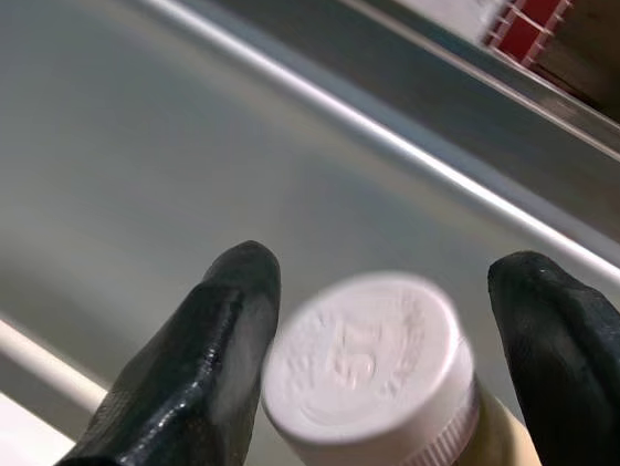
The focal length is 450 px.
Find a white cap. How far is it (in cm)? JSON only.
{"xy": [369, 394], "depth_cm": 7.3}
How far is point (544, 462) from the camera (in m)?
0.072
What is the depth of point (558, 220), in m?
0.144
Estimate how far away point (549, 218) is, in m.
0.144
